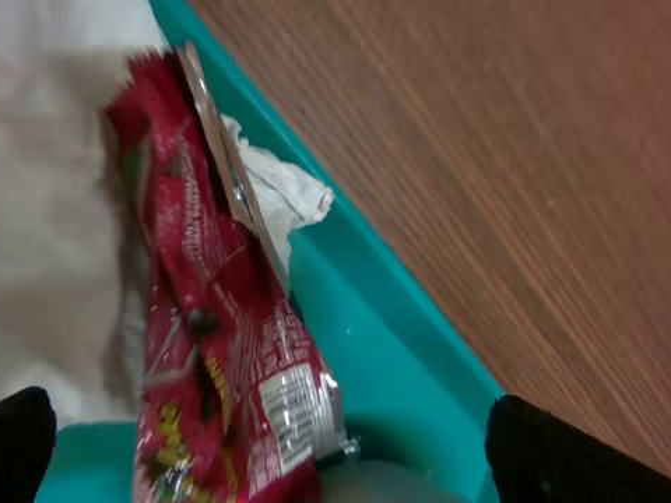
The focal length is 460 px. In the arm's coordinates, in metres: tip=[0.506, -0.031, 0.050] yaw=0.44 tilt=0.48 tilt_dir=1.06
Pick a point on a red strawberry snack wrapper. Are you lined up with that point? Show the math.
Red strawberry snack wrapper: pixel (241, 412)
Where the gripper would land: (237, 373)
Error right in the image ~ 0.002 m
Error up in the image ~ -0.013 m
Image right, in the arm's axes = (cos(yaw), sin(yaw)) = (cos(0.44), sin(0.44)) = (0.905, 0.426)
Image up, in the arm's axes = (-sin(yaw), cos(yaw)) = (-0.426, 0.905)
Move = error right * image right + error up * image up = 0.002 * (0.905, 0.426) + (-0.013) * (-0.426, 0.905) = (0.007, -0.011) m
Goal = tip + move = (0.506, -0.031) + (0.007, -0.011) = (0.513, -0.042) m
Length of the move = sqrt(0.007**2 + (-0.011)**2) = 0.013 m
Lined up (within 0.02 m)? 0.013 < 0.02, so yes
